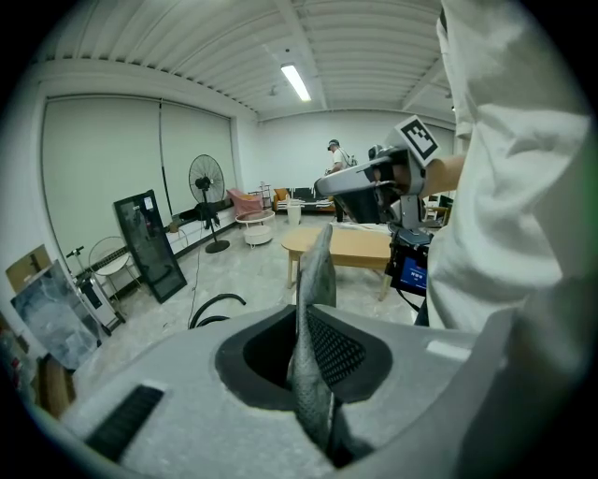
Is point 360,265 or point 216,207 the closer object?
point 360,265

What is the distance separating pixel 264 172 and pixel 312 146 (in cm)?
158.0

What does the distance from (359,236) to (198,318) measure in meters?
1.616

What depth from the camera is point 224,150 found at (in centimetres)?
280.2

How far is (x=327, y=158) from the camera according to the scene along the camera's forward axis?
3411 millimetres

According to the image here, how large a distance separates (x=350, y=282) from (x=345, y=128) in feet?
11.961

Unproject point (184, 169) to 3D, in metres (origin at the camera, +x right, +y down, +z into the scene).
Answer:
(-2.061, -1.186, 1.983)

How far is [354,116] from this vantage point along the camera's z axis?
2790 mm

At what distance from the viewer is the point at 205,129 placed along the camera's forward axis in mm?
2164

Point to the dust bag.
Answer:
(316,280)

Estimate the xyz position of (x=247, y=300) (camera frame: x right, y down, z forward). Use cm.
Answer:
(-47.6, 59.6, 117.8)

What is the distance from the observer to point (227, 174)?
3.032 meters

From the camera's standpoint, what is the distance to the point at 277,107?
117.02 inches

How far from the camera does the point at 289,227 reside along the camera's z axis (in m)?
2.869

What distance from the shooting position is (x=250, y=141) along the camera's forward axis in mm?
3268

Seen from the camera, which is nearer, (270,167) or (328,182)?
(328,182)

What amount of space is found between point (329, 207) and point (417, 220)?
3222mm

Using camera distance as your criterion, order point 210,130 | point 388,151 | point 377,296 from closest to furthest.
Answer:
point 388,151, point 377,296, point 210,130
